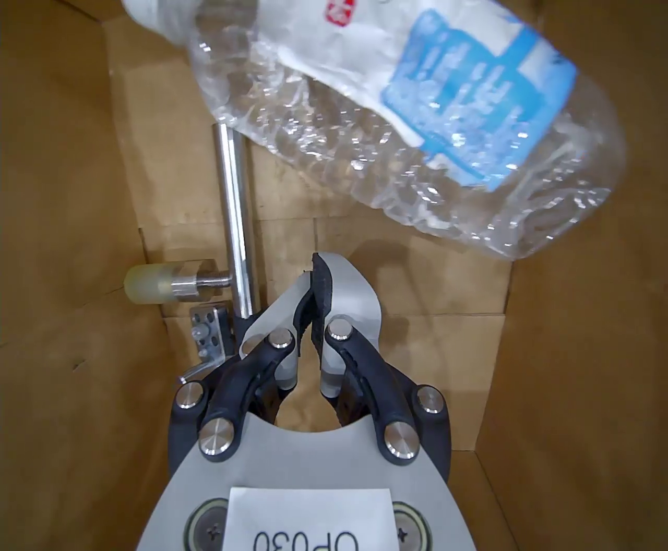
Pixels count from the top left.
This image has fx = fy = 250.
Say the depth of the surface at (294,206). Maybe 0.14 m.
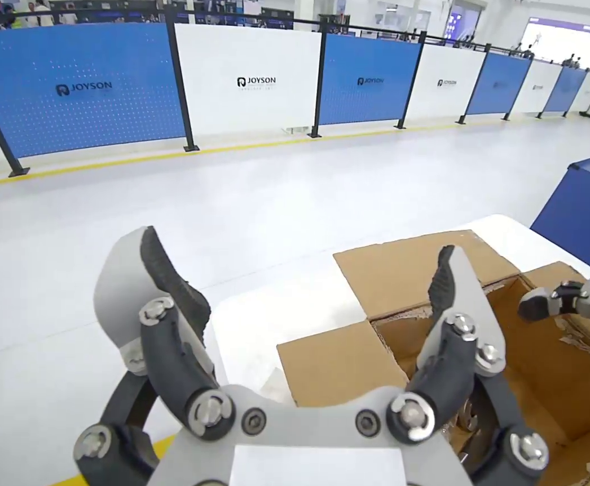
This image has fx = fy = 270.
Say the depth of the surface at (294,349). Maybe 0.31 m.
